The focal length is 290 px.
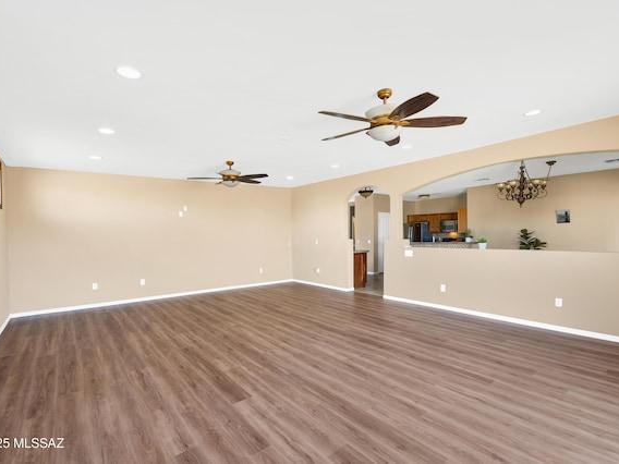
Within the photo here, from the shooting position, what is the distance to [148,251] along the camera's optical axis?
21.4 ft

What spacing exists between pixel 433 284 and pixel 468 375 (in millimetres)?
2677

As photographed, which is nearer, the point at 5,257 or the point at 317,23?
the point at 317,23

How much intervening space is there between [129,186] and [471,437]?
696 centimetres

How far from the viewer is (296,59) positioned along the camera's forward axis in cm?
220

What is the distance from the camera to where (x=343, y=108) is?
308cm

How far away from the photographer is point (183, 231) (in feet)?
22.7

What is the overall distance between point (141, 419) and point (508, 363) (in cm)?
345

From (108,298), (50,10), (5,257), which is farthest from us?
(108,298)

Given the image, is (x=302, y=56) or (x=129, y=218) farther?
(x=129, y=218)

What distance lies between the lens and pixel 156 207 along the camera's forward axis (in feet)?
21.7

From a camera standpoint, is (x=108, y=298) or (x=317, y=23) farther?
(x=108, y=298)

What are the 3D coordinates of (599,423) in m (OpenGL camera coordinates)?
(2.10, -1.38, -2.05)

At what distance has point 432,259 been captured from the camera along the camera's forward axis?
5.35 metres

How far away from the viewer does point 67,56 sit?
2.16 meters

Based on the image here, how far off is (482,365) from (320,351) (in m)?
1.72

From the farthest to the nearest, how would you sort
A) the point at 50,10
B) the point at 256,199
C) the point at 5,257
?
the point at 256,199, the point at 5,257, the point at 50,10

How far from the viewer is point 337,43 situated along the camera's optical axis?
2.00 meters

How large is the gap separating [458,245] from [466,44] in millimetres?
4878

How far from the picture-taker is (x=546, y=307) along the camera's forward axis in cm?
404

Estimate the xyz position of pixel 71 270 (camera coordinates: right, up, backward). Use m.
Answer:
(-4.50, -0.73, -5.76)

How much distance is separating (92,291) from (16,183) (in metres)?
2.27

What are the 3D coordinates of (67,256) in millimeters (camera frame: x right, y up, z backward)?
(-4551, -462, -5719)
